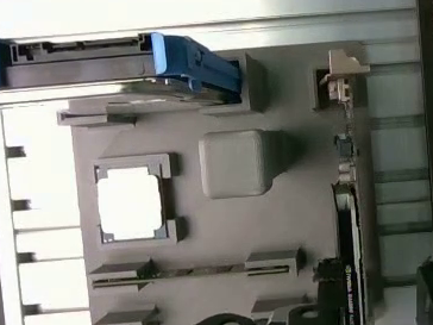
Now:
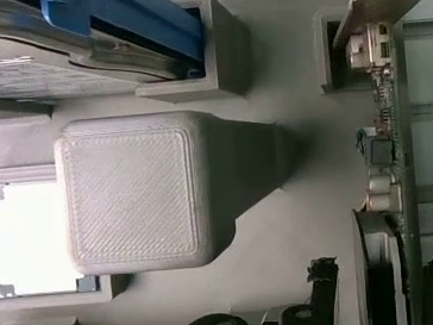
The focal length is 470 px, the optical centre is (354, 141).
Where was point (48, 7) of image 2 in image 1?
[191, 82]
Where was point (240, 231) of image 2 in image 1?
[259, 200]
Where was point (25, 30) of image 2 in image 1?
[175, 90]
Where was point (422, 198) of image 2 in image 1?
[378, 179]
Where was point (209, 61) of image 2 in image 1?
[244, 93]
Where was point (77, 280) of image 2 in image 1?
[155, 230]
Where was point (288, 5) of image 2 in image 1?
[291, 53]
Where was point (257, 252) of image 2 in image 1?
[270, 214]
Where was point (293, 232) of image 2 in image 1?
[293, 201]
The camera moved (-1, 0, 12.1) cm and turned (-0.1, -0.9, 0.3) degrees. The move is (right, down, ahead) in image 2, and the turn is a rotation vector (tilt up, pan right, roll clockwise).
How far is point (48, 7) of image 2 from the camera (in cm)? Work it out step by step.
Match in image 1: (191, 82)
Lens distortion: too large to triangulate
Depth ≈ 9.2 cm
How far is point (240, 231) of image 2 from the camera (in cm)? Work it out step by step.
Match in image 1: (259, 200)
Lens distortion: small
Corrected for the turn = (259, 200) rotated by (0.1, 0.9, -0.3) degrees = (267, 199)
Parallax in y = 199 − 231 = -32 px
Pixels from centre = 199 − 141 = 58 px
Depth = (focal length × move down − pixels from centre × move ahead) / parallax = (470 × 0 − 58 × 12.1) / (-32) = (0 − 701.8) / (-32) = -701.8 / (-32) = 21.9 cm
